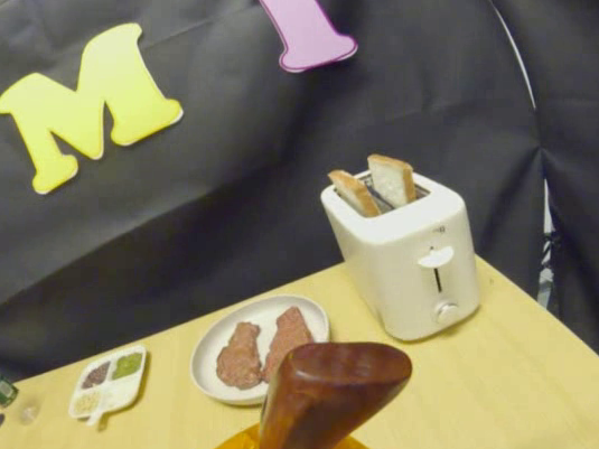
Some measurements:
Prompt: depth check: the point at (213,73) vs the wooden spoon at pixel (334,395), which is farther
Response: The point at (213,73)

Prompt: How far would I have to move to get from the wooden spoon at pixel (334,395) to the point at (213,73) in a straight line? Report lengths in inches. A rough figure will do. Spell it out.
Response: Twenty-eight inches

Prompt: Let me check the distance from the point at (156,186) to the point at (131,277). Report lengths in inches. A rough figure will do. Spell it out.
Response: Nine inches

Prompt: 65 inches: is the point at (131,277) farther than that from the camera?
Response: Nope

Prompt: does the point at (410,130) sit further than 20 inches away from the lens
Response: Yep

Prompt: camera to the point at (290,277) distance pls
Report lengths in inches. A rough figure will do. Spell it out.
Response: Thirty inches

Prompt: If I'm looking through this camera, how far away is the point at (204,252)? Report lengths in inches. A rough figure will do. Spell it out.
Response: Twenty-eight inches

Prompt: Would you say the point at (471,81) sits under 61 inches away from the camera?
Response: Yep

